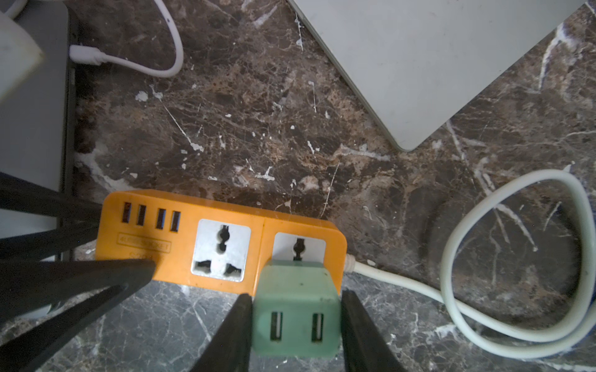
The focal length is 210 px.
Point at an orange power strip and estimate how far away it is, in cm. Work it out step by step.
Pixel: (209, 242)
Edge pixels: (100, 225), (343, 268)
Apparent span = sqrt((343 - 100)**2 + (268 - 225)**2) = 247 px
Actual span ~ 15.7 cm
Distance = focal length * actual span / apparent span = 210 * 15.7 / 247 = 13.3 cm
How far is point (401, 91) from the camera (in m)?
0.157
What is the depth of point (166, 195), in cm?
14.4
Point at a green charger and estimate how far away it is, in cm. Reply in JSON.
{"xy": [296, 305], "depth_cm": 8.6}
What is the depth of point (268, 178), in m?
0.166
